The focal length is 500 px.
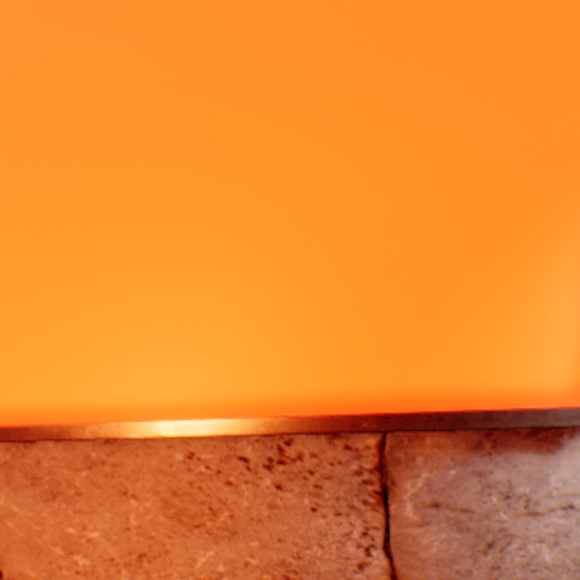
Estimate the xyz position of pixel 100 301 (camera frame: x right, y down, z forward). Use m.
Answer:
(-0.61, 0.04, 1.56)

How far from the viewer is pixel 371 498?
78.8 inches

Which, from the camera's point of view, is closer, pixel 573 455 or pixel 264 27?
pixel 264 27

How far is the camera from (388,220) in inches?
53.8

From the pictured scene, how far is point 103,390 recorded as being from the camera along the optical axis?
1.71 metres

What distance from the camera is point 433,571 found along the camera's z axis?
2.12 metres

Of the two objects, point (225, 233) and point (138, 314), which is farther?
point (138, 314)

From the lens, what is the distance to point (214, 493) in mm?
2079

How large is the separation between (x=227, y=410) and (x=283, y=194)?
2.54ft

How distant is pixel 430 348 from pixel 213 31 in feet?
3.42

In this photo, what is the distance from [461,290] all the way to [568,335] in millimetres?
342

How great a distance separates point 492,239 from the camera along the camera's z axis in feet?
4.46

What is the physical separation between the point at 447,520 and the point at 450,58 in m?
1.70

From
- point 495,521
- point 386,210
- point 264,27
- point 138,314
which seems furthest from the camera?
point 495,521

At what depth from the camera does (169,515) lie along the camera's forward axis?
2.16 m

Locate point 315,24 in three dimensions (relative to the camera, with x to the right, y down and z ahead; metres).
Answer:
(0.06, -0.62, 1.20)

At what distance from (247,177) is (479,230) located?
25.2 inches

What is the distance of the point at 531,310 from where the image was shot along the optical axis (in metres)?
1.43

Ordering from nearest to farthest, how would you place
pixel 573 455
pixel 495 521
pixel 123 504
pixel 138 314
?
pixel 138 314 < pixel 573 455 < pixel 495 521 < pixel 123 504

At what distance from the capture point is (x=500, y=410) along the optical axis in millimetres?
1577

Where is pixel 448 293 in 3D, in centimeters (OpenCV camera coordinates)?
(45, 2, 144)

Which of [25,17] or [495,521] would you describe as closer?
[25,17]

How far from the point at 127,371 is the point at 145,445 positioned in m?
0.50
